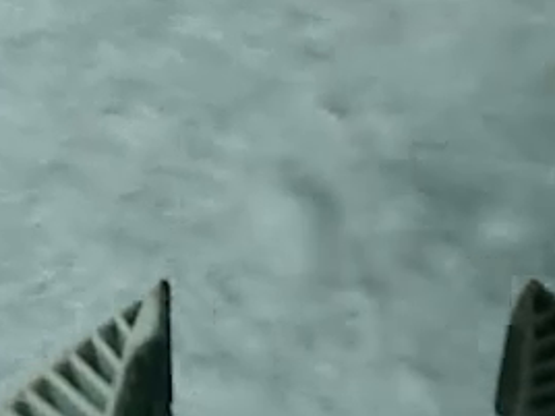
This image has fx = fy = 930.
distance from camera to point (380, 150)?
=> 8.2 inches
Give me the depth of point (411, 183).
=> 8.2 inches
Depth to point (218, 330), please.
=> 8.2 inches
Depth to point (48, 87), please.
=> 8.5 inches
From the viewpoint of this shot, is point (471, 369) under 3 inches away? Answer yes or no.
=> No
